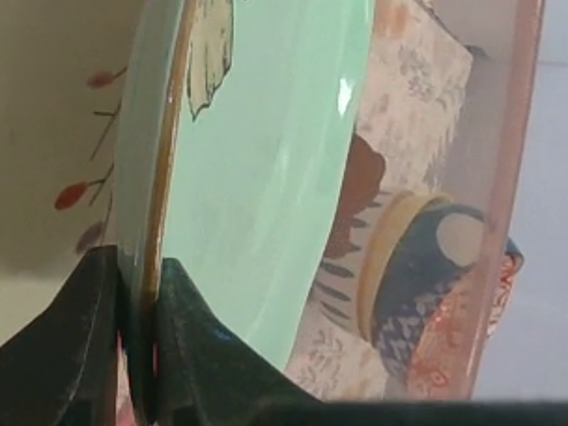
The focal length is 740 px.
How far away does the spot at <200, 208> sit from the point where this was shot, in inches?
approximately 7.2 in

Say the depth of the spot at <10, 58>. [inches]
approximately 7.6 in

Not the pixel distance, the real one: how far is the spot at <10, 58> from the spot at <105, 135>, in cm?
approximately 4.9 cm

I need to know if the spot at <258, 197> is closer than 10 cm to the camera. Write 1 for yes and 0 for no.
0

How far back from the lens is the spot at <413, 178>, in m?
approximately 0.711 m

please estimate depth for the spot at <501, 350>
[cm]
approximately 79.8 cm

